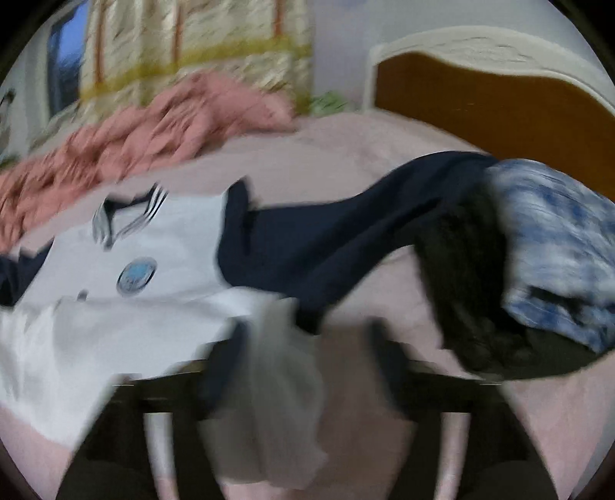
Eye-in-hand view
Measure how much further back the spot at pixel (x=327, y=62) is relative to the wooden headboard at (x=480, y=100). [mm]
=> 453 millimeters
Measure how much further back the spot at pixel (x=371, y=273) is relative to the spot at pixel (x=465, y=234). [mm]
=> 58 millimeters
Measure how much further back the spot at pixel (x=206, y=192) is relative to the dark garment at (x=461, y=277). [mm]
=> 224 millimeters
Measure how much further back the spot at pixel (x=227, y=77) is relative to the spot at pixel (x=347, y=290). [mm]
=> 415 millimeters
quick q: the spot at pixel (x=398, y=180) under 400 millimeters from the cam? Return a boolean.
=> true
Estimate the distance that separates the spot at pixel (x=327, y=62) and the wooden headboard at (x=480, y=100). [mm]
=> 819 millimeters
